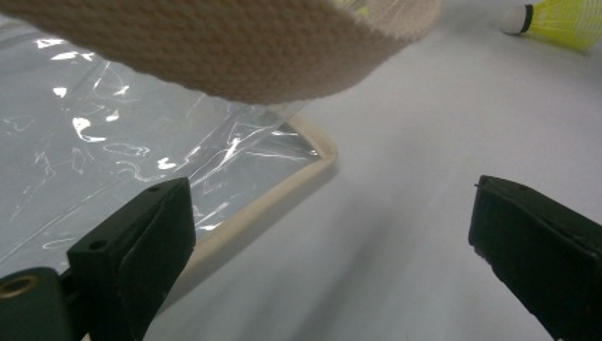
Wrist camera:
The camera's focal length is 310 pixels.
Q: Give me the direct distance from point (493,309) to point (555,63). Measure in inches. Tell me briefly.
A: The estimated distance from point (555,63) to point (493,309) is 10.9 in.
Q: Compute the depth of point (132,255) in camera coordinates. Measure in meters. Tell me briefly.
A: Along the camera's viewing axis, point (132,255) is 0.061 m out.
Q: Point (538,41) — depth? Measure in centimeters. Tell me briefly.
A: From the lens, point (538,41) is about 31.7 cm away.
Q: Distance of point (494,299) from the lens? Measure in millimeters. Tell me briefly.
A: The estimated depth of point (494,299) from the camera is 137 mm.
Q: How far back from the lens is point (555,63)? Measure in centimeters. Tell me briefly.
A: Looking through the camera, point (555,63) is about 29.1 cm away.
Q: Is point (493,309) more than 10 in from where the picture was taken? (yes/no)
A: no
